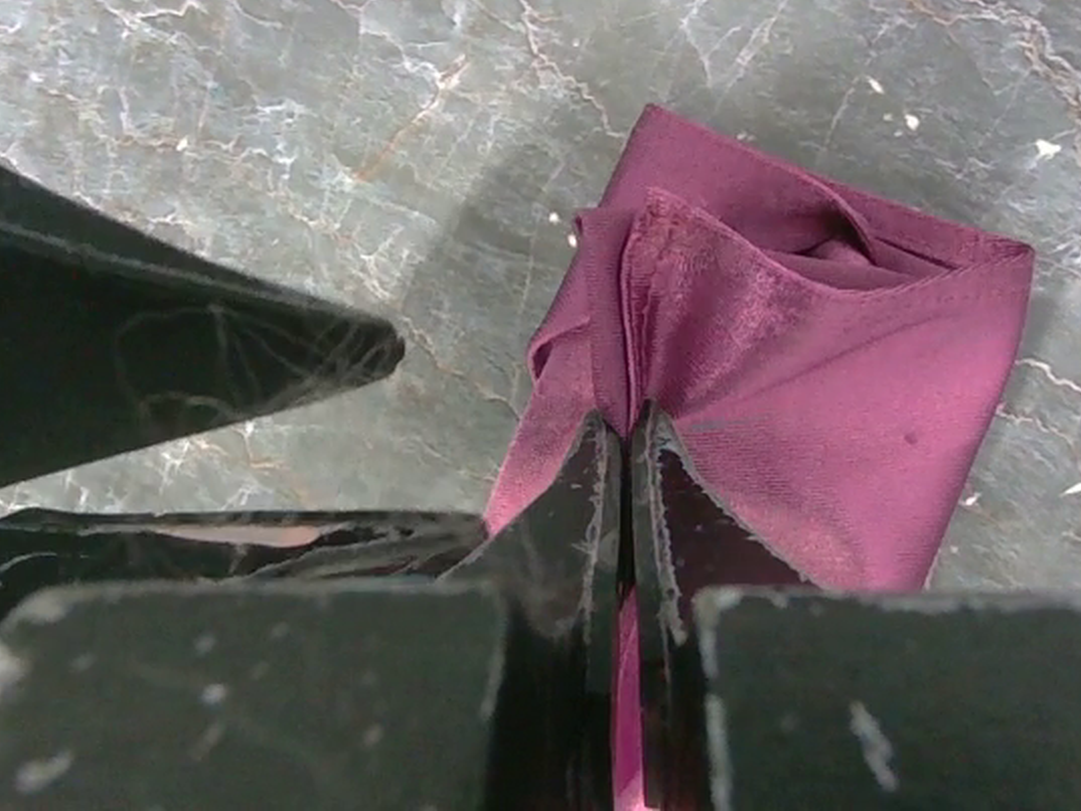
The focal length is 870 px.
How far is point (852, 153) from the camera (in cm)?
18.0
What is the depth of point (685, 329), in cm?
13.5
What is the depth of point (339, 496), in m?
0.220
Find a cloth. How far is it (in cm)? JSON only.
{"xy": [778, 306], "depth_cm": 13.0}
